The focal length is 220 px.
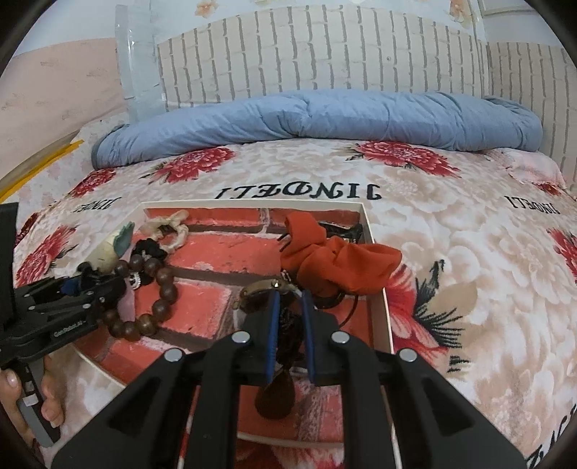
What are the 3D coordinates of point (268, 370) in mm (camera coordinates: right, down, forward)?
(-6, 42, 61)

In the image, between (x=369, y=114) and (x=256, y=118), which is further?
(x=256, y=118)

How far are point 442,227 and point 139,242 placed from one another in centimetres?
38.2

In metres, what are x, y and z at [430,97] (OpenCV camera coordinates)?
(0.504, -0.496, 0.559)

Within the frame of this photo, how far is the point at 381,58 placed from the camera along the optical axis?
2.362ft

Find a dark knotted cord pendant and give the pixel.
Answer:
[280,390]

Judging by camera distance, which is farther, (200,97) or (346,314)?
(200,97)

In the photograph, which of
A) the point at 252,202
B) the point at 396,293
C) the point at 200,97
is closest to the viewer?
the point at 396,293

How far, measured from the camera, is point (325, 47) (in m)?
0.73

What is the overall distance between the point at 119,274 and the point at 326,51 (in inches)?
43.64

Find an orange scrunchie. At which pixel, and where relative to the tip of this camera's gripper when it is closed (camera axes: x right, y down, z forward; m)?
(339, 263), offset (0.031, -0.019, 0.012)

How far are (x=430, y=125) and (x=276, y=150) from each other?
476 millimetres

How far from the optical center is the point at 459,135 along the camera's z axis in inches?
19.52

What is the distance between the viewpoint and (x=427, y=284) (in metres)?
0.19

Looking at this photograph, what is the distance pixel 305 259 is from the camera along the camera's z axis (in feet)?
0.48

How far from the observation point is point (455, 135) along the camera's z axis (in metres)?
0.50

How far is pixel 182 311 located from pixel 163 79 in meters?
1.29

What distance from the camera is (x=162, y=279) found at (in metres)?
0.19

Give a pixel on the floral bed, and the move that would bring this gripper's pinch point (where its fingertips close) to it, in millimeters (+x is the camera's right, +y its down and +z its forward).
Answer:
[450,252], offset (188, -18, 81)

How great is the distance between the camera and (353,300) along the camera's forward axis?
0.593 feet
